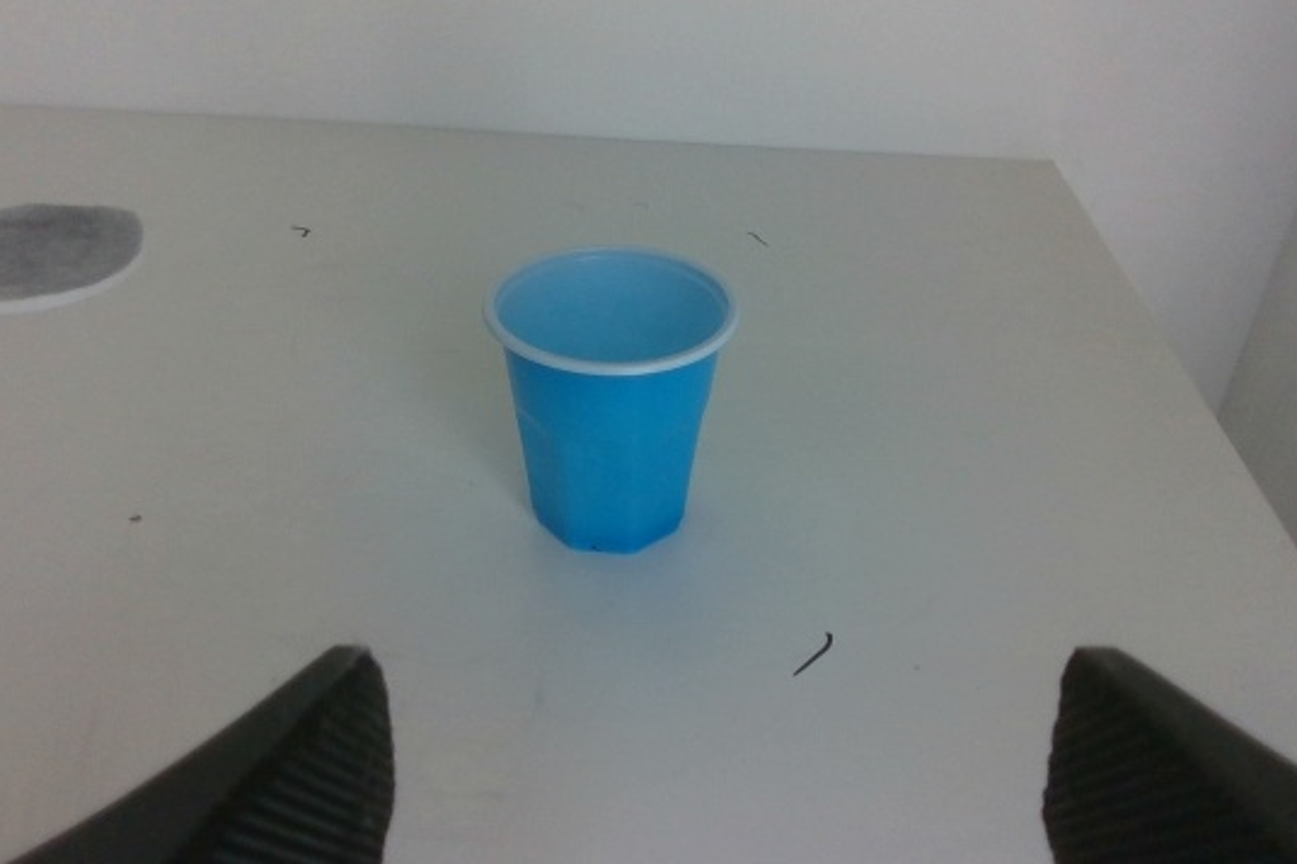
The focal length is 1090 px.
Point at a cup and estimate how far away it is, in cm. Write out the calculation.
Location: (613, 318)
Endpoints: (594, 247), (666, 533)
Span in the image = √((666 - 594)² + (533 - 247)²) = 295 px
Physical span ≈ 9.1 cm
Depth = focal length × physical span / span in the image = 1090 × 9.1 / 295 = 33.6 cm
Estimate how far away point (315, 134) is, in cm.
61.2
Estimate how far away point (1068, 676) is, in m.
0.115
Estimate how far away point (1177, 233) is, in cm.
64.2
